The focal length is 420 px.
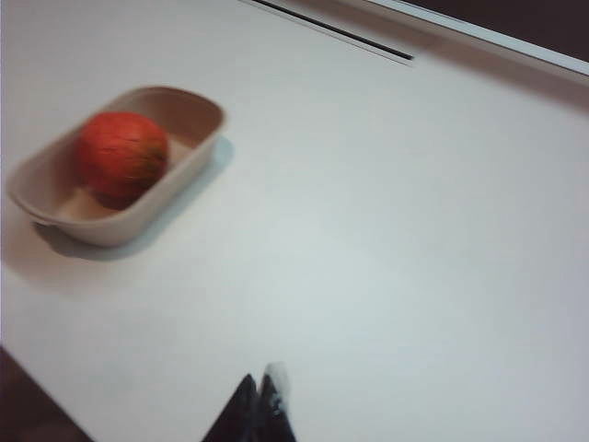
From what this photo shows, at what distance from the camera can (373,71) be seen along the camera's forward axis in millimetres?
551

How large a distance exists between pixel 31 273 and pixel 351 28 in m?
0.525

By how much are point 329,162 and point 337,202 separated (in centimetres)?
5.6

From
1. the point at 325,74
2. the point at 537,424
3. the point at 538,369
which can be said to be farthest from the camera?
the point at 325,74

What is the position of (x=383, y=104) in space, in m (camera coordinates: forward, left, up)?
(0.505, -0.101, 0.139)

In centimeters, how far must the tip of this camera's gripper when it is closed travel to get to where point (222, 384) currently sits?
20.0

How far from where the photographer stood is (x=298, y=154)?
43.8 cm

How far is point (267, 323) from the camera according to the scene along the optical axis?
309 mm

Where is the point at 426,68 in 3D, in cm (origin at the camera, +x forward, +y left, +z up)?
(56.5, -17.0, 20.3)

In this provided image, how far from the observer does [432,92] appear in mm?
527

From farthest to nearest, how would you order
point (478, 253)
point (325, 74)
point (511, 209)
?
point (325, 74) → point (511, 209) → point (478, 253)

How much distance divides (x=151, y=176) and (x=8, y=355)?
16.4cm

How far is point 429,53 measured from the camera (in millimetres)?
589

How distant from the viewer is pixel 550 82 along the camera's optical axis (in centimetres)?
56.1

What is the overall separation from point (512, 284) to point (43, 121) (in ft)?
1.588

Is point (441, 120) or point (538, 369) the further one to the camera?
point (441, 120)

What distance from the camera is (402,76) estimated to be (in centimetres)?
54.7

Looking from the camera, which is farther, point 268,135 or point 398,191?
point 268,135

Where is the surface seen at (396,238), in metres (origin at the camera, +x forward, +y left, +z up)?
(0.372, -0.086, -0.017)

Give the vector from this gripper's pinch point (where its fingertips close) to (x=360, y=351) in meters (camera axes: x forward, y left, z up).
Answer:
(0.205, -0.052, -0.057)

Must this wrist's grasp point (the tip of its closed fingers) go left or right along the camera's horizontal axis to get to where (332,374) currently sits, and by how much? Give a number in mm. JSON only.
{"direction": "right", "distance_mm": 31}

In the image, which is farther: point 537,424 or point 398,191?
point 398,191

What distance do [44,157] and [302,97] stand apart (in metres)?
0.282

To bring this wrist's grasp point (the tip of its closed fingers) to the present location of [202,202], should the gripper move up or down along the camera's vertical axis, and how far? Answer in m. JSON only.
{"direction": "up", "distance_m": 0.053}

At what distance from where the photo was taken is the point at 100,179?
341 millimetres

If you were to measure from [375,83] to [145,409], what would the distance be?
0.442 metres

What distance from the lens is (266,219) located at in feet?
1.237
